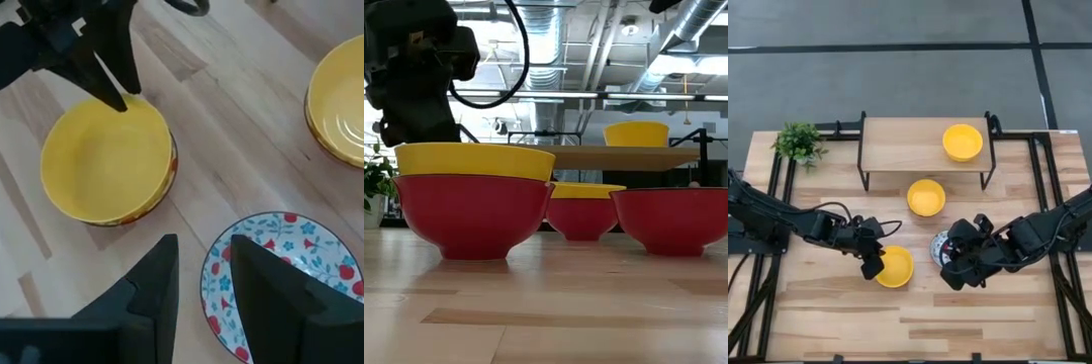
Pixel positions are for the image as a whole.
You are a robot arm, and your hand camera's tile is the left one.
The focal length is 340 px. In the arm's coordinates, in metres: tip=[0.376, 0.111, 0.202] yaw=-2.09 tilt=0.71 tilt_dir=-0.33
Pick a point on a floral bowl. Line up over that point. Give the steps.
Floral bowl: at (317, 248)
Where the gripper would land: (217, 279)
Error right in the image ≈ 0.082 m
Error up in the image ≈ 0.025 m
Image right, in the arm's axes = (cos(yaw), sin(yaw)) = (cos(-2.09), sin(-2.09)) = (-0.496, -0.868)
Image up, in the arm's axes = (-sin(yaw), cos(yaw)) = (0.868, -0.496)
Move = error right × image right + error up × image up = 0.082 × (-0.496, -0.868) + 0.025 × (0.868, -0.496) = (-0.019, -0.084) m
Target = tip + move = (0.376, 0.111) + (-0.019, -0.084) = (0.357, 0.027) m
Length of the move = √((-0.019)² + (-0.084)²) = 0.086 m
Already lined up (within 0.02 m)? 0.086 ≥ 0.02, so no
